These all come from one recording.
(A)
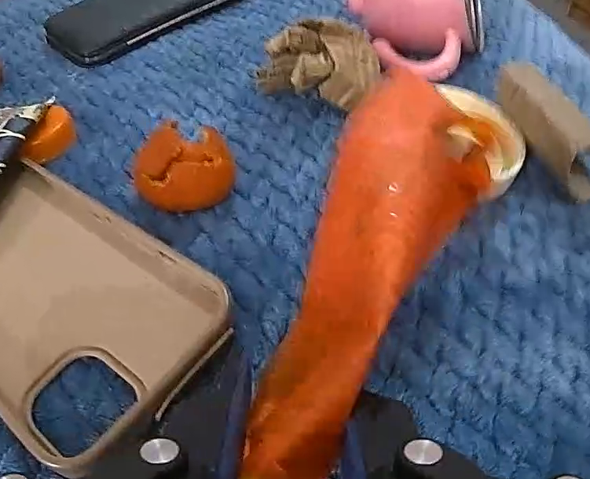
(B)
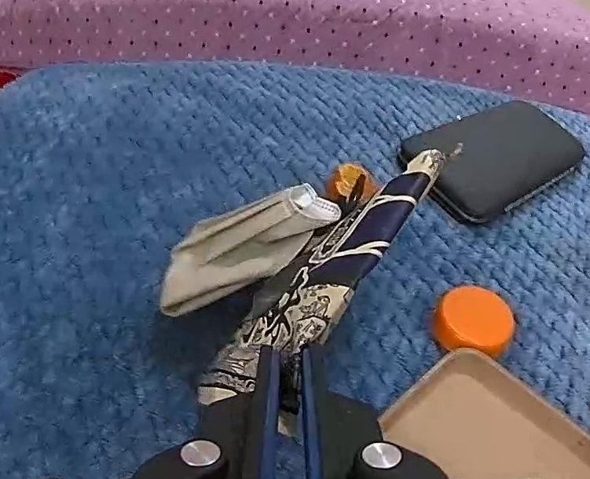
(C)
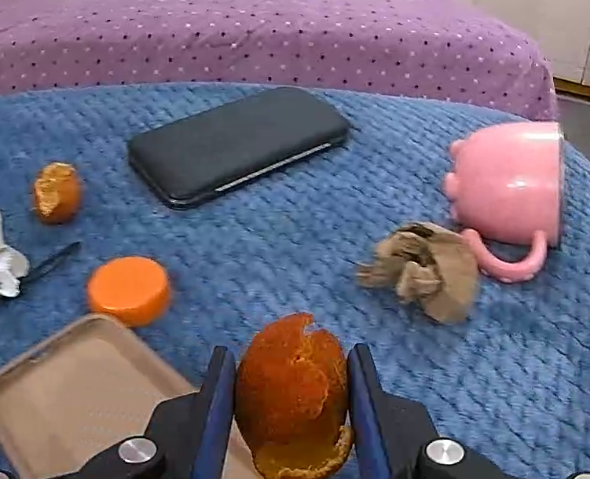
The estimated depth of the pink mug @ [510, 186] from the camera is 25 centimetres.
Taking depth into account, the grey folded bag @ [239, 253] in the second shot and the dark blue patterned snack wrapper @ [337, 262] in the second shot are 5 centimetres apart.
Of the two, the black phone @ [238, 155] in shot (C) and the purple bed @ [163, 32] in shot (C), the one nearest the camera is the black phone.
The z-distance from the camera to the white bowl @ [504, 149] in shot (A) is 18 centimetres.
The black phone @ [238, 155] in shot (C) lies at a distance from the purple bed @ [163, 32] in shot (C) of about 69 centimetres.
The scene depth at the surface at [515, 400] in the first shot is 12 centimetres.
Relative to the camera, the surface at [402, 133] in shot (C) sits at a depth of 37 centimetres.
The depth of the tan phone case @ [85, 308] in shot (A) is 15 centimetres.
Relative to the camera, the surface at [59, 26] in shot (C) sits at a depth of 86 centimetres.
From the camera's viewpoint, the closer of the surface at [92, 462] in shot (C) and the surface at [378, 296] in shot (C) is the surface at [92, 462] in shot (C).
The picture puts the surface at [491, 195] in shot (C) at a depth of 26 centimetres.
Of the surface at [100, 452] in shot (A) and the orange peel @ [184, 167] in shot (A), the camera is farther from the orange peel @ [184, 167] in shot (A).
